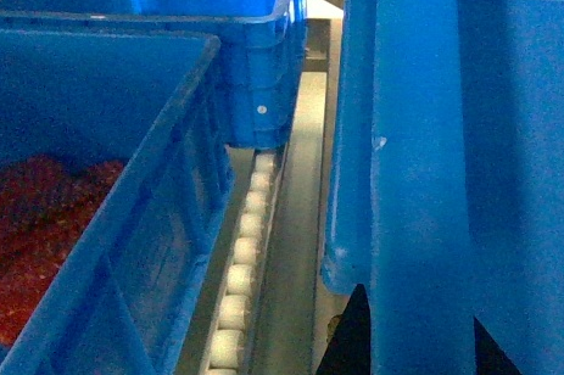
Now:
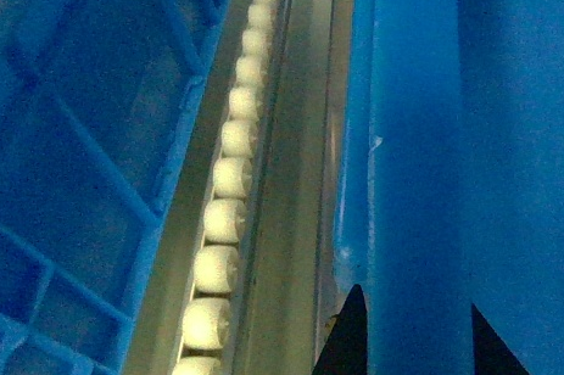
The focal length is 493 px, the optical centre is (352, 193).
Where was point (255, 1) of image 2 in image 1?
[252, 189]
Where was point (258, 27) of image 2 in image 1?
[254, 211]
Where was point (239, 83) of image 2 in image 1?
[236, 261]
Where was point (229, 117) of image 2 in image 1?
[226, 292]
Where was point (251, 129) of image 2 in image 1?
[245, 304]
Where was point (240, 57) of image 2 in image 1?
[238, 238]
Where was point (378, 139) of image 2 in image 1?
moved
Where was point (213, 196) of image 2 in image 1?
[208, 365]
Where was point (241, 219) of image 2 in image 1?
out of view
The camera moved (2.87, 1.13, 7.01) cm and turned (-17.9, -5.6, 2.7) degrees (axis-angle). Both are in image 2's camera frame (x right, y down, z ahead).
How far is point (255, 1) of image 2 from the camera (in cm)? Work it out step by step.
Match in image 1: (252, 189)
Lens distortion: small
With the camera's turn undone = (252, 189) rotated by (17.9, 5.6, -2.7) degrees = (294, 34)
Parallax in x = 294 - 255 = 39 px
Pixels from centre = 294 - 352 = -58 px
Depth = (focal length · move right - pixels from centre · move ahead) / parallax = (493 · 2.87 - (-58) · 7.01) / 39 = (1414.91 - (-406.58)) / 39 = 1821.49 / 39 = 46.7 cm
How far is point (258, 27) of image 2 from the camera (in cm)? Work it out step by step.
Match in image 1: (254, 211)
Lens distortion: small
With the camera's turn undone = (254, 211) rotated by (17.9, 5.6, -2.7) degrees = (298, 58)
Parallax in x = 298 - 258 = 40 px
Pixels from centre = 298 - 352 = -54 px
Depth = (focal length · move right - pixels from centre · move ahead) / parallax = (493 · 2.87 - (-54) · 7.01) / 40 = (1414.91 - (-378.54)) / 40 = 1793.45 / 40 = 44.8 cm
